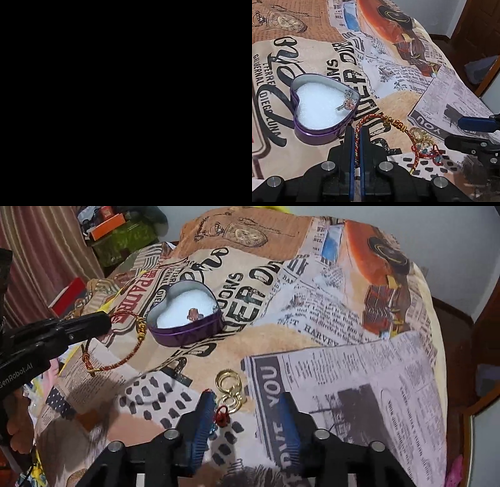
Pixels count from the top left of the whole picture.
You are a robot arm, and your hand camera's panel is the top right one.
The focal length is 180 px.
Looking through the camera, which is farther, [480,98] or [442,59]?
[480,98]

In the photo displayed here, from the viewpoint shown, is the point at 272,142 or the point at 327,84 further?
the point at 327,84

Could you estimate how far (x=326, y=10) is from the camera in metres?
0.603

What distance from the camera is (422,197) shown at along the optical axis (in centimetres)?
6.8

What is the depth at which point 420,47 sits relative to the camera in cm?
59.3

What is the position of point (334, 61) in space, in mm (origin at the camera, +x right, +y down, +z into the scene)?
(-76, -73, 310)

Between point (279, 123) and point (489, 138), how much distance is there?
36.4cm

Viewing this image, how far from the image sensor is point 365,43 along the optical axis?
0.428m

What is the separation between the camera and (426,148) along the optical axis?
0.220m

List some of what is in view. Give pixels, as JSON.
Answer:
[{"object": "silver ring", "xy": [348, 101]}]

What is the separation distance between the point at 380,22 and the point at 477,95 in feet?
3.567

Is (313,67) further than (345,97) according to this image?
Yes

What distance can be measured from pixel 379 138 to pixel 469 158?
0.136 metres

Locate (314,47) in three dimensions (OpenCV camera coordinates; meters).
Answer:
(-0.134, -0.116, 0.351)

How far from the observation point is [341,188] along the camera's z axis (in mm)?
71

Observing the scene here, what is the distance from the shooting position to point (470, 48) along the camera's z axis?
1.850 m

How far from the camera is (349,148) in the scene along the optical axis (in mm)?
96

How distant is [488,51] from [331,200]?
2.118 meters
